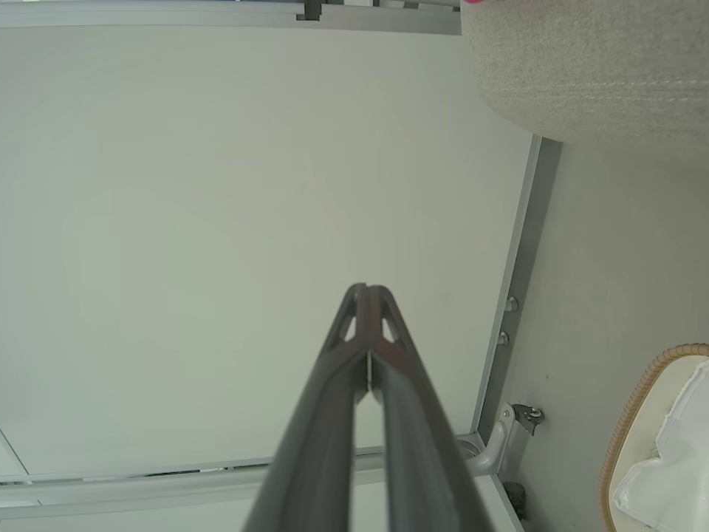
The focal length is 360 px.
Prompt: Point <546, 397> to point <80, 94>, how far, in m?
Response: 1.074 m

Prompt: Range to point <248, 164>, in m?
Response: 0.676 m

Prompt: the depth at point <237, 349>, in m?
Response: 0.827 m

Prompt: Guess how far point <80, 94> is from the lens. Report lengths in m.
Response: 0.595 m

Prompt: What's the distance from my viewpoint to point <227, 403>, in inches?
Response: 35.0 in

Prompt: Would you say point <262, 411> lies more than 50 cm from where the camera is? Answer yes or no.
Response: yes

